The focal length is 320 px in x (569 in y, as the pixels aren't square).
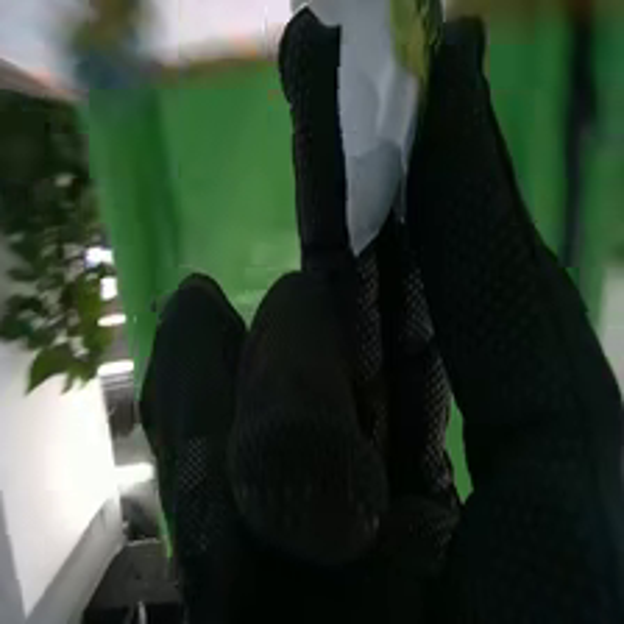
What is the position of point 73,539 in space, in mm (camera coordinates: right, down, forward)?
(-2075, 1110, 2683)

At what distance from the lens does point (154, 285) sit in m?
1.241

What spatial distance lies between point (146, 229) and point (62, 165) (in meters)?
1.597

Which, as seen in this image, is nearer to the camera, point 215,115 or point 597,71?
point 597,71

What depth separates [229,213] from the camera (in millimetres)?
1201

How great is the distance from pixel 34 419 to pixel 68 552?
2.383 feet

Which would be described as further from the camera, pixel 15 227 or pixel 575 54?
pixel 15 227

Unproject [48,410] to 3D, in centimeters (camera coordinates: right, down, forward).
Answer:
(-212.4, 45.4, 248.6)

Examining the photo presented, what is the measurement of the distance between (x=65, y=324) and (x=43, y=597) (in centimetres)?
116.2

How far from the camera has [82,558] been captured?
272.2cm

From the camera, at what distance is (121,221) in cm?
118.3

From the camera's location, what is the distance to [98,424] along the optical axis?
3061 mm

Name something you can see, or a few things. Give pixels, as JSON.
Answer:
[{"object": "glove", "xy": [307, 433]}]

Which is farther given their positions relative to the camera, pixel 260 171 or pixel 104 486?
pixel 104 486

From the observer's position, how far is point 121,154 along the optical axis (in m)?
1.158

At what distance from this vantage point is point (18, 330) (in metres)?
2.203

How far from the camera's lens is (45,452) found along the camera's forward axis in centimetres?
245.3

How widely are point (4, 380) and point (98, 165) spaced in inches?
70.14
